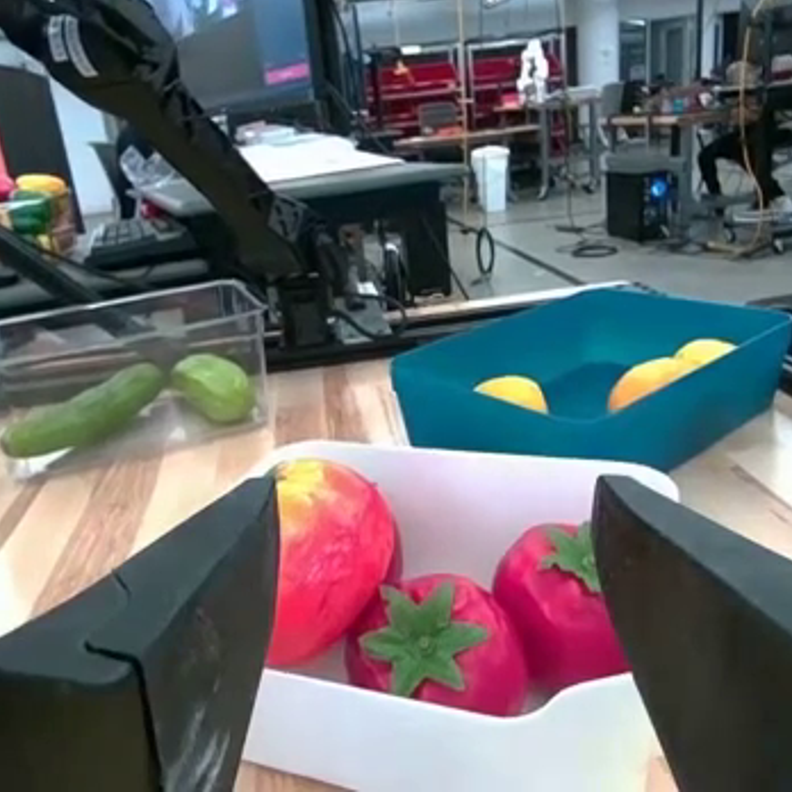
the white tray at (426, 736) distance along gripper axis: 9.0 cm
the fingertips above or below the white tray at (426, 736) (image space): above
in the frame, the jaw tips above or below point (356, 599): above
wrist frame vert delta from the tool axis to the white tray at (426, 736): 13.6 cm down
